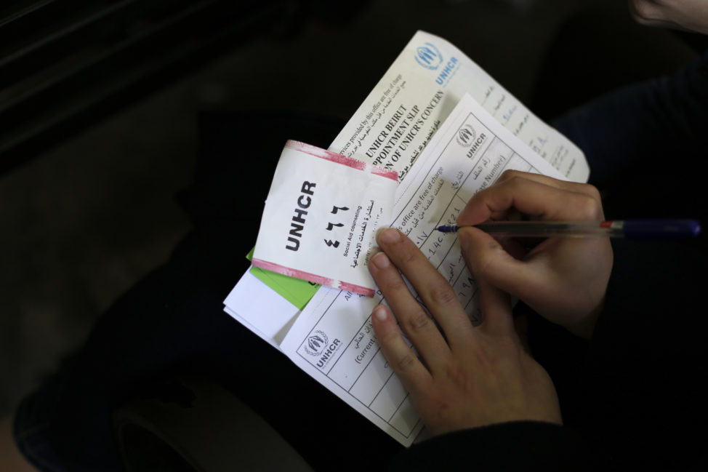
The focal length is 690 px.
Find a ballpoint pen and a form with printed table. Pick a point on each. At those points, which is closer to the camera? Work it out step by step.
Ballpoint pen: at (590, 228), depth: about 37.6 cm
Form with printed table: at (431, 191), depth: about 43.3 cm
Comparison: 37.6 < 43.3
Closer to the camera: ballpoint pen
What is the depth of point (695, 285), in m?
0.429
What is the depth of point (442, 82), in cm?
45.3
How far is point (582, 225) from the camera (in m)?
0.378
